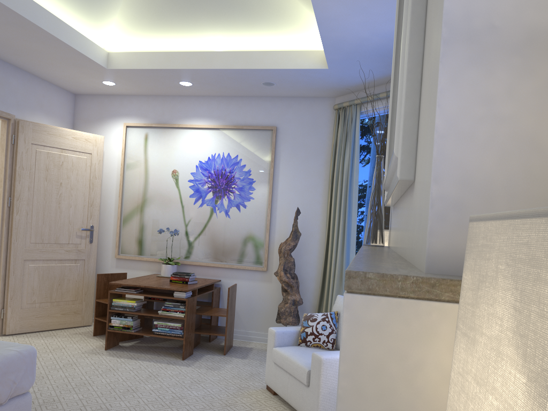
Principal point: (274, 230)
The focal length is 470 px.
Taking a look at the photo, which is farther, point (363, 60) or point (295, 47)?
point (295, 47)

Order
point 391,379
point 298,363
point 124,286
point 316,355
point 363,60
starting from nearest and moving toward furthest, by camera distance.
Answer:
point 391,379 → point 316,355 → point 298,363 → point 363,60 → point 124,286

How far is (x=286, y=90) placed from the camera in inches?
180

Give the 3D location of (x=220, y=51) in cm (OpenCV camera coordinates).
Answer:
(-48, -159, 420)

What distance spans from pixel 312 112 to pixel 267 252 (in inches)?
57.8

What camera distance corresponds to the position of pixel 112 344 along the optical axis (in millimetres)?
4263

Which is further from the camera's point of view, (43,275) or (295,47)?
(43,275)

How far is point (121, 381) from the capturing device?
134 inches

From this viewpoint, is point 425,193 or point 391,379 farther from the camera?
point 425,193

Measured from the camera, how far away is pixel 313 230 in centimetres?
472

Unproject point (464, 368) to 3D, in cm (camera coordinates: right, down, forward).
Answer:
(17, 12, 42)

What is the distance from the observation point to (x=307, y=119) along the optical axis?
4737 mm

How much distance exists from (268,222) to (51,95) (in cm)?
259

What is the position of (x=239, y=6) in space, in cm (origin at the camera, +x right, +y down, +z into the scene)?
(-28, -180, 379)

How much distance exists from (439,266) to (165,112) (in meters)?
4.81

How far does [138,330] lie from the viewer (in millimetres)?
4205

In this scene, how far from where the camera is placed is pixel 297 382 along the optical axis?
298cm

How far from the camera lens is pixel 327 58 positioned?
363 cm

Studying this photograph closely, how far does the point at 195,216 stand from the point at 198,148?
28.0 inches

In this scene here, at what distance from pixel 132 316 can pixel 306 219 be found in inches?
73.8

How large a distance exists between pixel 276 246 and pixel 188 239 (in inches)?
37.2

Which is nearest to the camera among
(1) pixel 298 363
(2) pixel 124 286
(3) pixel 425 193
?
(3) pixel 425 193

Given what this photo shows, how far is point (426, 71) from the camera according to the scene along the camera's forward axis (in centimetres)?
79
